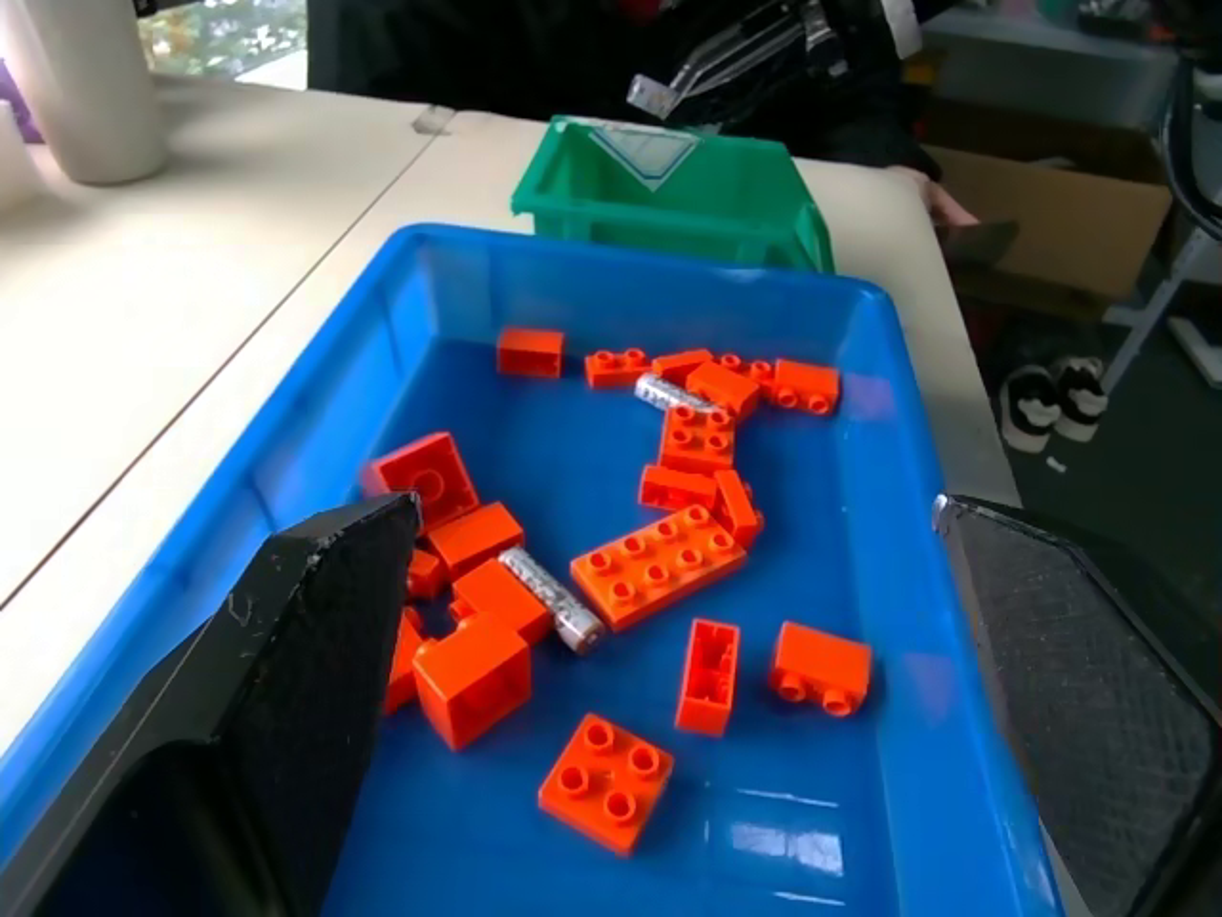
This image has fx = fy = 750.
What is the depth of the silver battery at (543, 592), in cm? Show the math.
True size ≈ 4.4 cm
Edges: (503, 552), (595, 644)
Size in the image = √((595 - 503)² + (644 - 552)²) = 130 px
Depth = focal length × true size / size in the image = 750 × 4.4 / 130 = 25.4 cm
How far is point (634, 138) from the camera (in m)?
0.43
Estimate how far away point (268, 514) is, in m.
0.23
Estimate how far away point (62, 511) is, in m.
0.28
